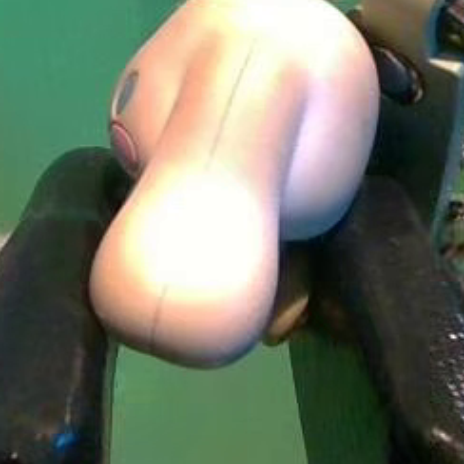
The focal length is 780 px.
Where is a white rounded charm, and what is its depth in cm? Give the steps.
Location: (246, 105)
Edges: (110, 133), (345, 212)
Span in the image = √((345 - 110)² + (212 - 133)²) = 248 px
Physical span ≈ 2.4 cm
Distance from the camera = focal length · physical span / span in the image = 780 · 2.4 / 248 = 7.5 cm
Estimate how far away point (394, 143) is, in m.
0.086
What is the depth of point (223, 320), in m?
0.064
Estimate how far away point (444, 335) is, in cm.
6.3
